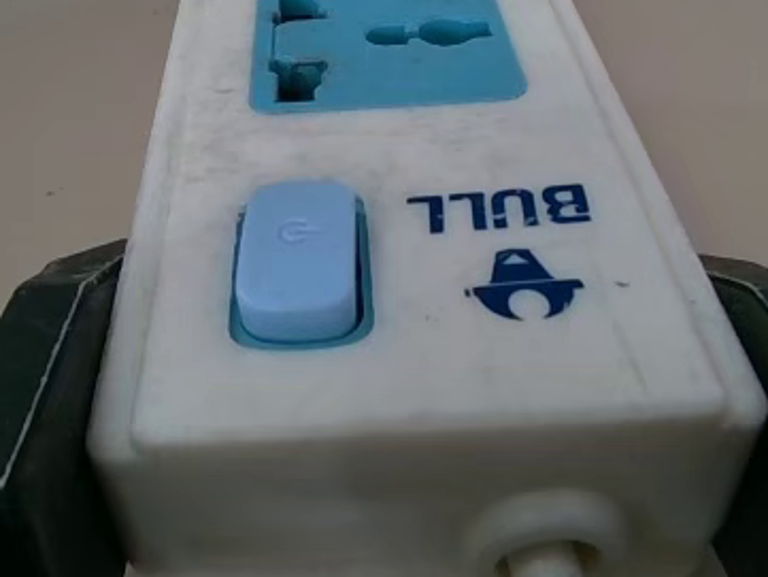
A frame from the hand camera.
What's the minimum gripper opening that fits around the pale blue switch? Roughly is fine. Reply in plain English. That'd be about 1 cm.
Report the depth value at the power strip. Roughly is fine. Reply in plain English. Approximately 7 cm.
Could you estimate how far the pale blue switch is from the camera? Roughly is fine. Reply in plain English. Its depth is about 7 cm.
